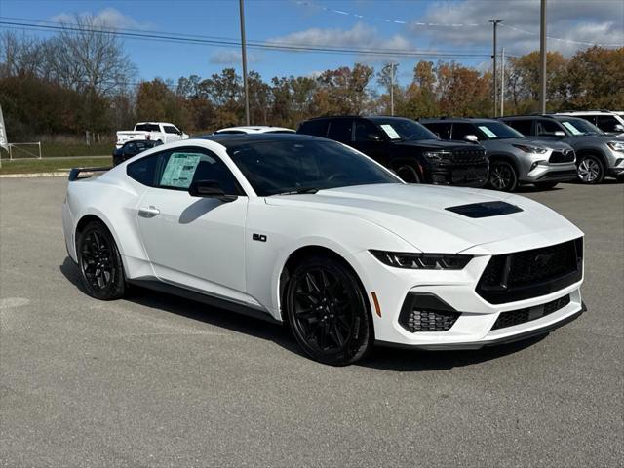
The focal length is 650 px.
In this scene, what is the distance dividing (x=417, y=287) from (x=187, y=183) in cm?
241

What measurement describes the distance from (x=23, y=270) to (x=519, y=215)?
5759 mm

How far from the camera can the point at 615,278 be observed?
6582mm

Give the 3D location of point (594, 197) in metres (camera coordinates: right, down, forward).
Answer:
(6.09, -0.79, 14.06)

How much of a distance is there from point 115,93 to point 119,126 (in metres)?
4.06

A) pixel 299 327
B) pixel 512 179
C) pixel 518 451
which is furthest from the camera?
pixel 512 179

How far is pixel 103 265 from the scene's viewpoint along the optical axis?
19.9ft

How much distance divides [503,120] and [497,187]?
3.57 metres

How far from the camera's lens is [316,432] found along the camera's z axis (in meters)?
3.38

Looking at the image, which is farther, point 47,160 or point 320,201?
point 47,160

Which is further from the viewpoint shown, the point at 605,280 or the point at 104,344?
the point at 605,280

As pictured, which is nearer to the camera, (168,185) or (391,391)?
(391,391)

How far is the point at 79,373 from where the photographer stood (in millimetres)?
4312

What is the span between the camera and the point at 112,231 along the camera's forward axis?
5.83 metres

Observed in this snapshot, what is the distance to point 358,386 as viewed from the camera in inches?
155

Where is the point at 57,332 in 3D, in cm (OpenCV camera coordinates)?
(-204, 79, 522)

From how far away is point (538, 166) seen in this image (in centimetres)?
1462

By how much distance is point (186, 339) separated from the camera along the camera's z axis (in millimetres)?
4953

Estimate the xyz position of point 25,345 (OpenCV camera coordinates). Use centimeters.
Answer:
(-216, 84, 492)

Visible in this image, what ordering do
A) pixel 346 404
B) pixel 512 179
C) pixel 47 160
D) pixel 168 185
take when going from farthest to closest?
pixel 47 160, pixel 512 179, pixel 168 185, pixel 346 404

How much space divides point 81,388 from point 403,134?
9.99 metres

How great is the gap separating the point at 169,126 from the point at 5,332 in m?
32.5

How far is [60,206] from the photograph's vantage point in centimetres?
1390
